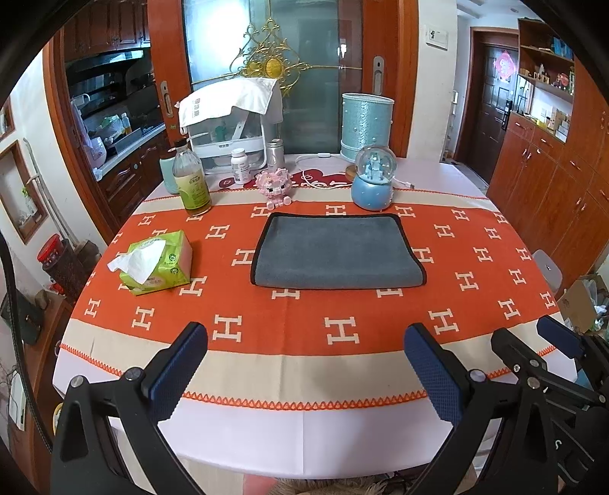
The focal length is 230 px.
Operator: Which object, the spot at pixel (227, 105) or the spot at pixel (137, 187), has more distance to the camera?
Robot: The spot at pixel (137, 187)
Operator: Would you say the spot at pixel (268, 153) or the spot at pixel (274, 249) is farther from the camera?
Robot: The spot at pixel (268, 153)
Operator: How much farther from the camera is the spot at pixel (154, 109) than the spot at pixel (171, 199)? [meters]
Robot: 0.836m
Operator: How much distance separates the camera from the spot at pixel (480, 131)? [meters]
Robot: 2.101m
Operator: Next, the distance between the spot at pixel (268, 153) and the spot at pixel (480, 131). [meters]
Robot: 3.206m
